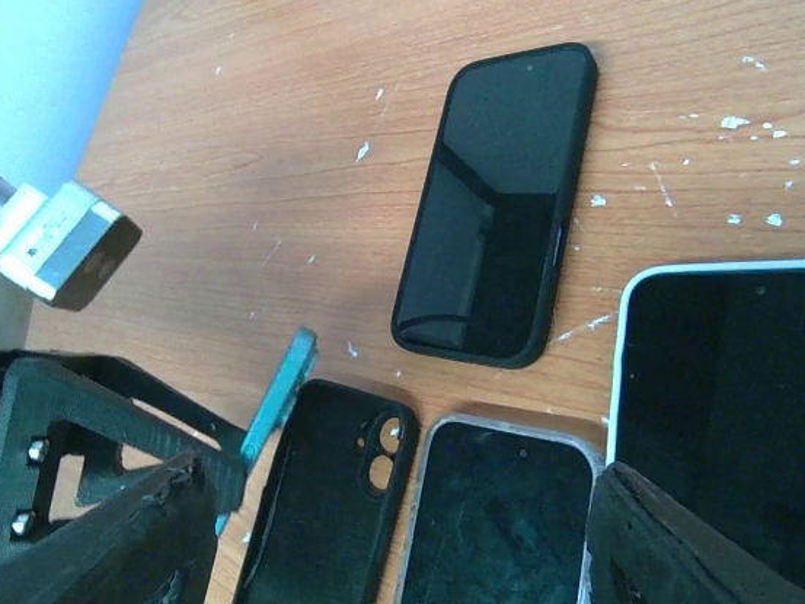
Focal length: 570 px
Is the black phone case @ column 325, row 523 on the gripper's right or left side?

Left

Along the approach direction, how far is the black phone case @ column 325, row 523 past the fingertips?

114 millimetres

